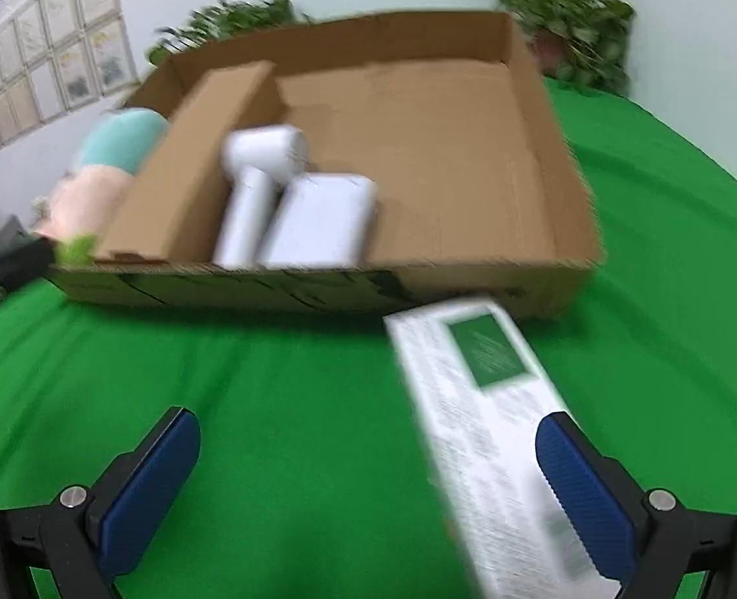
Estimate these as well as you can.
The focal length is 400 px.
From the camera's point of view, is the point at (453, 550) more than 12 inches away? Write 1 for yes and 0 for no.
0
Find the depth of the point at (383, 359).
25.3 centimeters
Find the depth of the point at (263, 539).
17.2 centimeters
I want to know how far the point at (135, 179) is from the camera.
30.6 centimeters
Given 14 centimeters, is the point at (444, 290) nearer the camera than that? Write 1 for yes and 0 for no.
0
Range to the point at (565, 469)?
8.7 centimeters
